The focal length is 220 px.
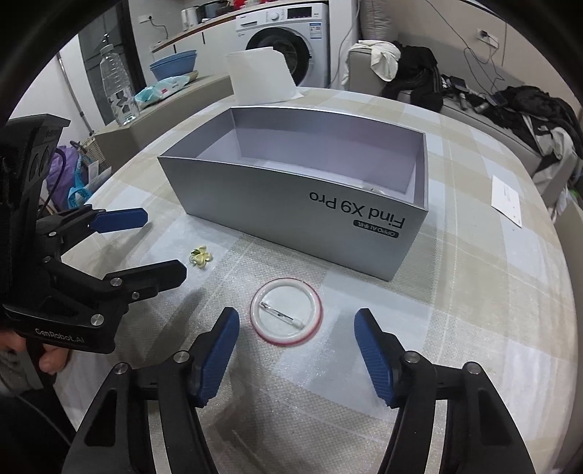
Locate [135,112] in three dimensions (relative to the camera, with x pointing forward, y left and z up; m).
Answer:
(0.336, 0.375, 0.323)

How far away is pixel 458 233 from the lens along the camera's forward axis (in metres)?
0.157

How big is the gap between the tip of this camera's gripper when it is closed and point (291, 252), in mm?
46

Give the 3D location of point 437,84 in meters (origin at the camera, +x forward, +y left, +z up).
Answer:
(0.744, -0.719, 0.873)

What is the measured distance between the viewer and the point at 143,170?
0.257m

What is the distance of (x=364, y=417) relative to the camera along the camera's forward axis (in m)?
0.091

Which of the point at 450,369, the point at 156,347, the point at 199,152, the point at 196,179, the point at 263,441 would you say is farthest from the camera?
the point at 199,152

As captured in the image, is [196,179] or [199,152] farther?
[199,152]

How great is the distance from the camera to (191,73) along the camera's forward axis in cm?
48.3

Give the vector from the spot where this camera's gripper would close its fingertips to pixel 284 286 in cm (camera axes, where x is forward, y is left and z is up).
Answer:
(0.9, 1.0, 1.6)

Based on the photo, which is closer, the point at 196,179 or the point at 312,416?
the point at 312,416

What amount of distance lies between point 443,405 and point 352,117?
209 mm

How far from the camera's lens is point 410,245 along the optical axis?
0.105 metres

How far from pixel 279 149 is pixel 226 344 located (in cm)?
18.4

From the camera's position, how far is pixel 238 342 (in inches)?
4.74

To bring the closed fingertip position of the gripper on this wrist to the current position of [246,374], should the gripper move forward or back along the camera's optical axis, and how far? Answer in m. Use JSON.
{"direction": "back", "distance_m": 0.020}

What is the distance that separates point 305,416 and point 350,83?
120.7 cm

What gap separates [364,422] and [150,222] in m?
0.237

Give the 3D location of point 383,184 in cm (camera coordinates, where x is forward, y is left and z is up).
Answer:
(18.7, -7.7, 6.2)

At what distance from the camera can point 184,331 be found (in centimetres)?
12.4

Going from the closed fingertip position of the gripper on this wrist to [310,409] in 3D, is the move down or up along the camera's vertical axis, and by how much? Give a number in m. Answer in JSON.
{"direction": "down", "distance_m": 0.045}

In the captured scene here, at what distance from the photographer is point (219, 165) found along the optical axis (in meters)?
0.119

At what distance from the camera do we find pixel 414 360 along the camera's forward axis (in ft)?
0.225

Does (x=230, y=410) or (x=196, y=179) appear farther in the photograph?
(x=196, y=179)

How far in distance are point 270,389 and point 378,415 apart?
0.197 ft

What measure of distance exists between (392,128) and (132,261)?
0.244m

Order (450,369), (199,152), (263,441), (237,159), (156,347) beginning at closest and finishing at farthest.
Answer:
(450,369) < (263,441) < (156,347) < (199,152) < (237,159)
